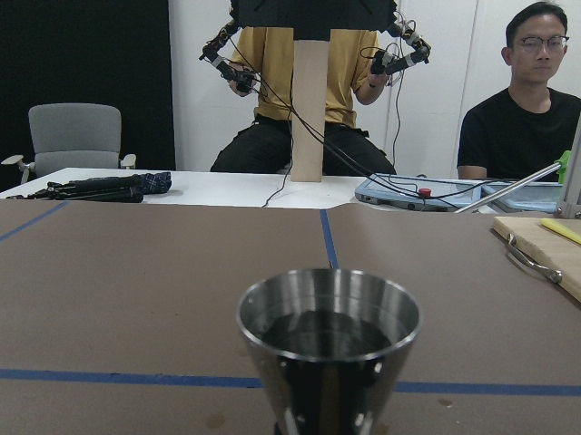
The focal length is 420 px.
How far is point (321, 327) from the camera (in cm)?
13.0
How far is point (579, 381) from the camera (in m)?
0.297
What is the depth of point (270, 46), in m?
1.569
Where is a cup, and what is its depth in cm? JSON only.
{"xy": [329, 349], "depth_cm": 12.8}
